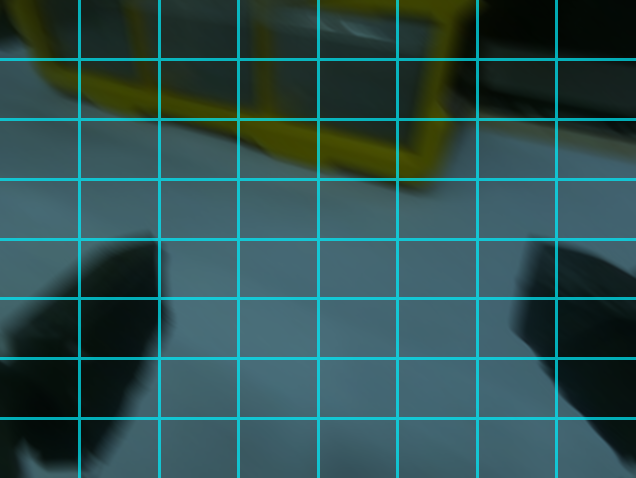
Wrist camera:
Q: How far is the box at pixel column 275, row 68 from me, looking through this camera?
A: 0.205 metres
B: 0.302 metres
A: B
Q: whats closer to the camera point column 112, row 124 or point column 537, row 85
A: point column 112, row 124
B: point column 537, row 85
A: A
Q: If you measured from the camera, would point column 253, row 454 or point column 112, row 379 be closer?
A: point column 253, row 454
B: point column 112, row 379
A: B
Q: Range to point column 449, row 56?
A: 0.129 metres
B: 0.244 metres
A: B
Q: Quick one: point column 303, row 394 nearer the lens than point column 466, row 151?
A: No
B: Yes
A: B
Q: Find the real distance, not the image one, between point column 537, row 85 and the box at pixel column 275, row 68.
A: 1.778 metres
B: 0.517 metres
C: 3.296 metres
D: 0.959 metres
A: A
